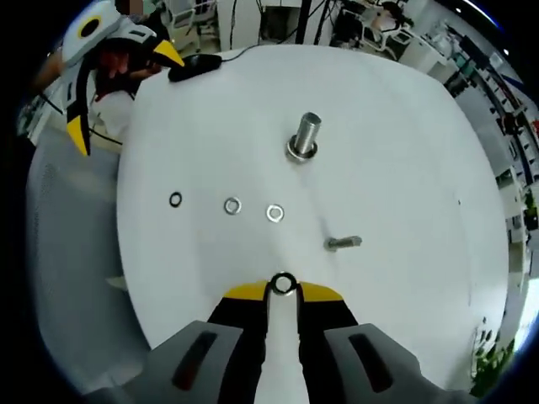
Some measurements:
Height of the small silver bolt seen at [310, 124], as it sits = 6.8 cm
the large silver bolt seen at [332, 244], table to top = 6.3 cm
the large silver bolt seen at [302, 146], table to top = 6.8 cm
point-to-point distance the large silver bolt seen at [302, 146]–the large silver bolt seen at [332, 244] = 10.8 cm
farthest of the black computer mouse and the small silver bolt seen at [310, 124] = the black computer mouse
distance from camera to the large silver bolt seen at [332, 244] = 17.4 cm
